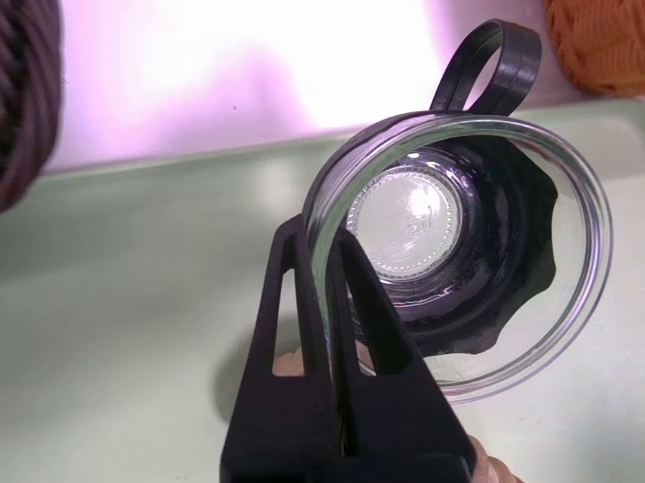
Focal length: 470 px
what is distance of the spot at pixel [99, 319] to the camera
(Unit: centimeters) I'd estimate 20.0 cm.
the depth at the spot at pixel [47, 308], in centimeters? It's 19.5 cm away.
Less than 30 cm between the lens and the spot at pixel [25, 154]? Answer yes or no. Yes.
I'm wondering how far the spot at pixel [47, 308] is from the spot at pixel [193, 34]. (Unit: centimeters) Roughly 15.0 cm.
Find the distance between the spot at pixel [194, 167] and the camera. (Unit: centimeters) Around 21.5 cm.
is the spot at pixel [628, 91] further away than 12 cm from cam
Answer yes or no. Yes.
